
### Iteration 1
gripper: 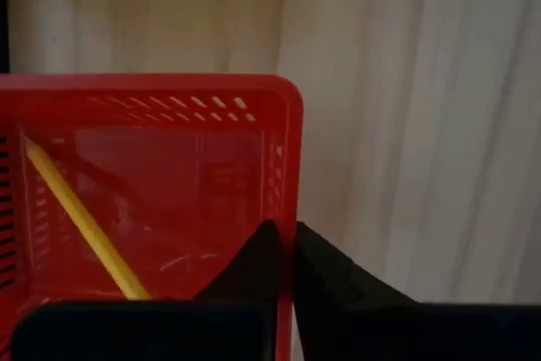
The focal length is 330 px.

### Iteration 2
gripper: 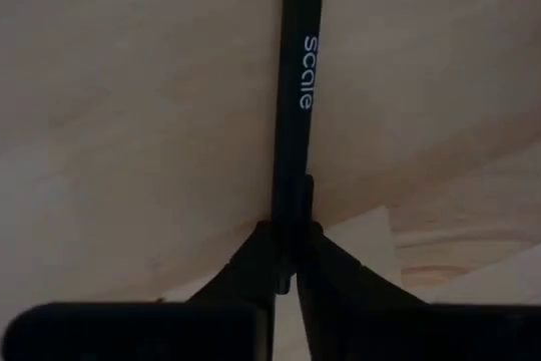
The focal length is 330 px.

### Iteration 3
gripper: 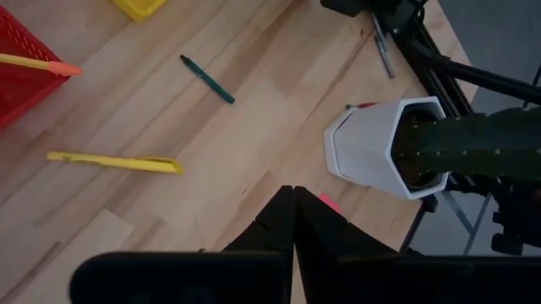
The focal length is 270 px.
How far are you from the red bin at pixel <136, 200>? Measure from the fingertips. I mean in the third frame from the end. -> 7.4 cm
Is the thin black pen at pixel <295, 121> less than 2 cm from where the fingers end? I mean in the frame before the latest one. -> No
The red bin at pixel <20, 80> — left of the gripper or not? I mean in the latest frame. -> Yes
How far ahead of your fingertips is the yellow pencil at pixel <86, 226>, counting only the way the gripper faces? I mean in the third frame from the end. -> 2.2 cm
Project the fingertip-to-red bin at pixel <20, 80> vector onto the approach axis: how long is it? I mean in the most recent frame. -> 17.7 cm
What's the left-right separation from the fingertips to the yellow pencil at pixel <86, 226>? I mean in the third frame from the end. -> Left 8.1 cm
